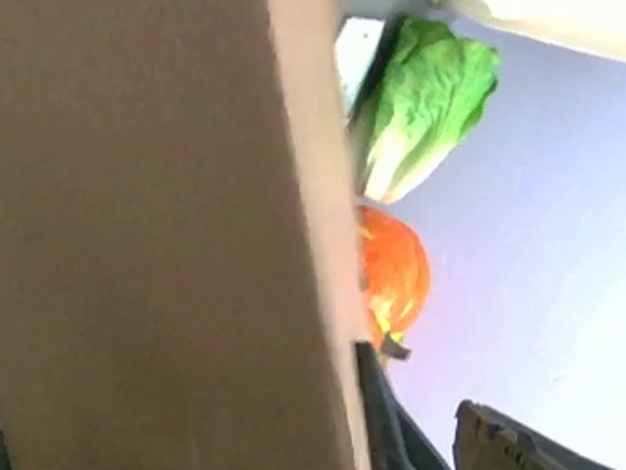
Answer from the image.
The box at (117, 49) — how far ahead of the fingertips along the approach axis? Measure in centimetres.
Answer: Approx. 1.3 cm.
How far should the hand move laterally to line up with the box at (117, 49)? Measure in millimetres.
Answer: 17 mm left to line up with the box at (117, 49).
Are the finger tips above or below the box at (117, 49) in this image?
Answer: In the image, the finger tips are below the box at (117, 49).
